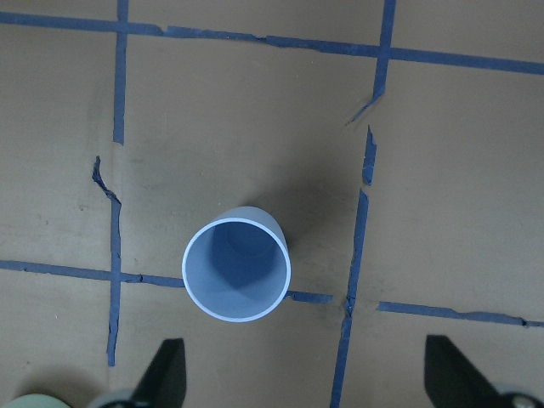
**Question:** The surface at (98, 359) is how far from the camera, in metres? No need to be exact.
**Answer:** 0.41 metres

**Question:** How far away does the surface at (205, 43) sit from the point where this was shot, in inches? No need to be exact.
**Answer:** 14 inches

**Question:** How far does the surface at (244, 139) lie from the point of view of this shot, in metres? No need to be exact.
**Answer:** 0.37 metres

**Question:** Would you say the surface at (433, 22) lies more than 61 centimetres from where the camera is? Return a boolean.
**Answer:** false

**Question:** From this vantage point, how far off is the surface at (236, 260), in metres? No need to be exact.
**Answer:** 0.37 metres

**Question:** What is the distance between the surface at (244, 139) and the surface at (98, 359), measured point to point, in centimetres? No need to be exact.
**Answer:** 28 centimetres

